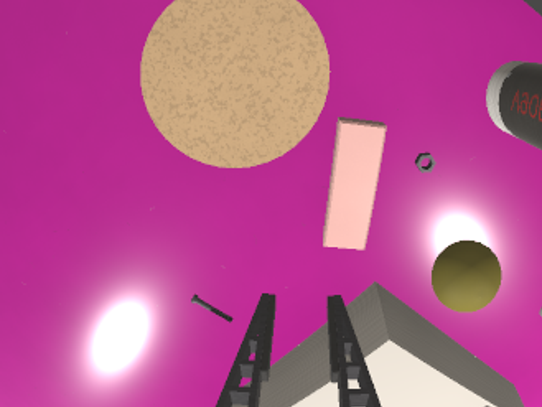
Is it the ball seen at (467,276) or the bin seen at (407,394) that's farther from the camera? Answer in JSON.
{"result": "bin"}
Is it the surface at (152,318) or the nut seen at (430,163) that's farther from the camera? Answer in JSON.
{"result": "surface at (152,318)"}
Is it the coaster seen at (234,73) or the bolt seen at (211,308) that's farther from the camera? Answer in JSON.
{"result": "bolt"}
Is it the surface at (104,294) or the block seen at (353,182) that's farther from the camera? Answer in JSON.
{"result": "surface at (104,294)"}
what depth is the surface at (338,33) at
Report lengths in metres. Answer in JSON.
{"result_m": 0.163}
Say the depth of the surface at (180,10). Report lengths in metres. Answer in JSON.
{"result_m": 0.162}
